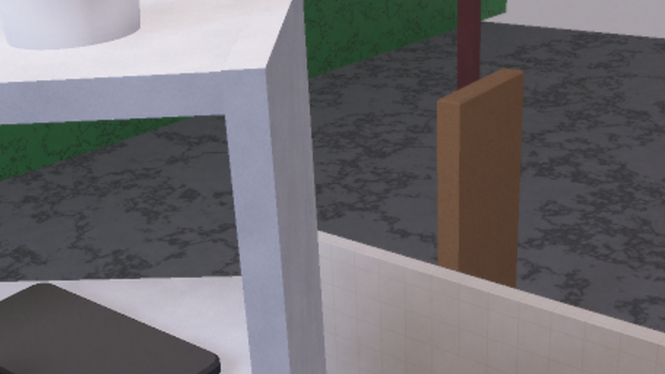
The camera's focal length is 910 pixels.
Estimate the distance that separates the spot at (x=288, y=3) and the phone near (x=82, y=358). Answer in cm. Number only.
19
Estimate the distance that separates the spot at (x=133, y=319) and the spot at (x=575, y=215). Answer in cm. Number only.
254
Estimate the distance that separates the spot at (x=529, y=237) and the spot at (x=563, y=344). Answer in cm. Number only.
191
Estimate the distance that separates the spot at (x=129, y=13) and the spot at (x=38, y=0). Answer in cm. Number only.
4
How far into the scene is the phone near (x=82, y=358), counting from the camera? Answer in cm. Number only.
43
